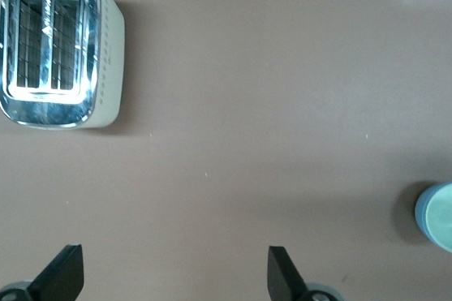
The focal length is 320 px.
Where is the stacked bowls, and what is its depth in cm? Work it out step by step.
Pixel: (439, 217)
Opposite edges: (433, 185), (433, 242)
Size in the image = 242 − 185 = 57 px
Real size ≈ 11.0 cm
Depth = focal length × real size ÷ size in the image = 320 × 11.0 ÷ 57 = 61.8 cm
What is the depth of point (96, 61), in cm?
46.1
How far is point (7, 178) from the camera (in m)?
0.649
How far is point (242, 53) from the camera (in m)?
0.635
